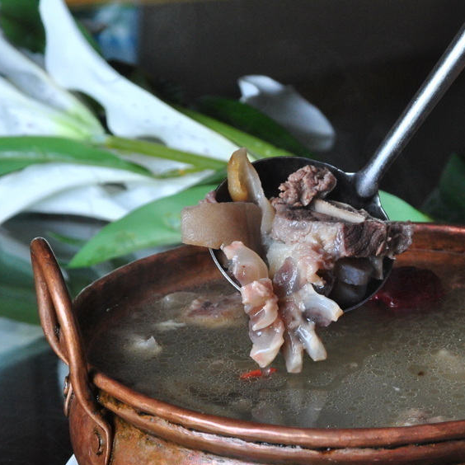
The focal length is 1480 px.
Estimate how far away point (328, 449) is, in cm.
53.4
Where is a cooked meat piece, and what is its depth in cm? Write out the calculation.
Position in the image: (340, 233)
Edges: (274, 224), (410, 242)
Size in pixels = √((410 − 274)² + (242 − 224)²) = 137 px
Real size ≈ 6.0 cm
Depth = focal length × real size ÷ size in pixels = 1480 × 6.0 ÷ 137 = 64.8 cm
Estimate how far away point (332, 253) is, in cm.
63.3
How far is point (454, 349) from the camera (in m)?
0.653
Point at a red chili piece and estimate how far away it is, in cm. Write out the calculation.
Position in the image: (410, 290)
Edges: (369, 298), (441, 287)
Size in pixels = √((441 − 369)² + (298 − 287)²) = 73 px
Real size ≈ 3.4 cm
Depth = focal length × real size ÷ size in pixels = 1480 × 3.4 ÷ 73 = 68.9 cm
